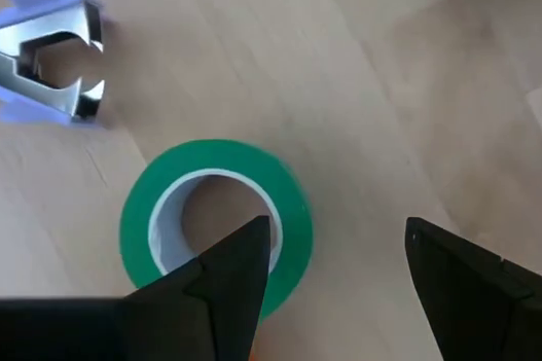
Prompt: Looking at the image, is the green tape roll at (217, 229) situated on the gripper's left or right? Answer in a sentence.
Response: Pretty sure it's left.

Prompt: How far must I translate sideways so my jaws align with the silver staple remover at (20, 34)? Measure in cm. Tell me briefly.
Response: 10.6cm to the left, more or less.

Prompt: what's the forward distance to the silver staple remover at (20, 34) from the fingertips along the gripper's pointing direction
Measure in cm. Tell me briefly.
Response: Approximately 2.2cm.

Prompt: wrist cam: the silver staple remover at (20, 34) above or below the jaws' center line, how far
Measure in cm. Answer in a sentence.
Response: Move 6.1cm up.

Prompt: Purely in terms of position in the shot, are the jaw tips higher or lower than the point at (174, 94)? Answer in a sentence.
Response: The jaw tips are lower in the shot.

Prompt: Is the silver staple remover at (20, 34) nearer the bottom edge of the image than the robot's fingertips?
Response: No.

